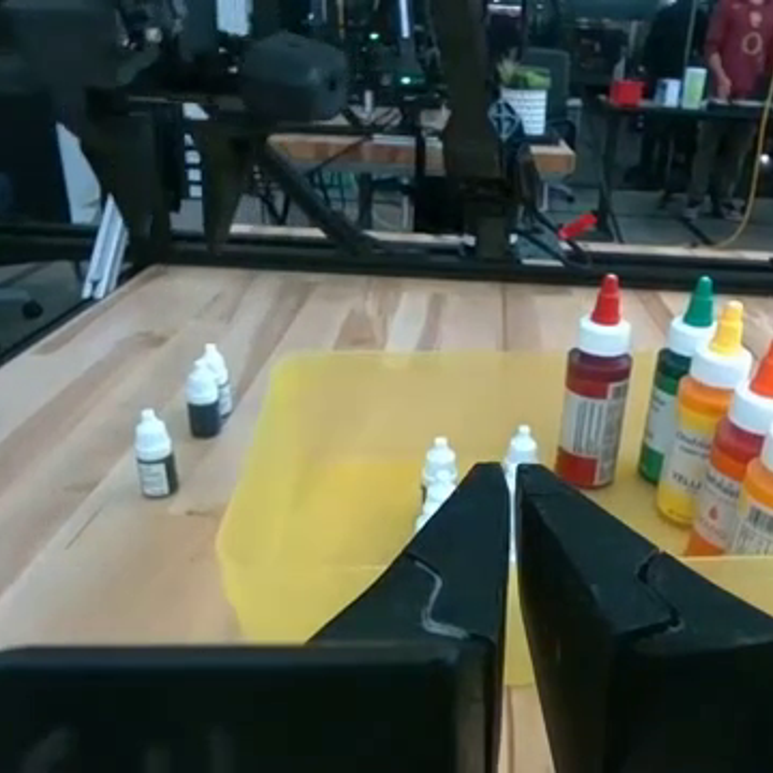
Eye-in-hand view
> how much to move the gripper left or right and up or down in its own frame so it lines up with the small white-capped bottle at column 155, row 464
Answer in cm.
16.9 to the left; 11.5 down
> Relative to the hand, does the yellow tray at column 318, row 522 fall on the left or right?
left
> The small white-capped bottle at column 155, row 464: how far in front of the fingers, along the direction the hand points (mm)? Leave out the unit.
234
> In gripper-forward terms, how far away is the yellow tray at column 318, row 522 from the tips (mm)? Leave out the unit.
219
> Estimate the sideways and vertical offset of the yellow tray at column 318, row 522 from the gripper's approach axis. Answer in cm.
8.1 to the left; 14.0 down
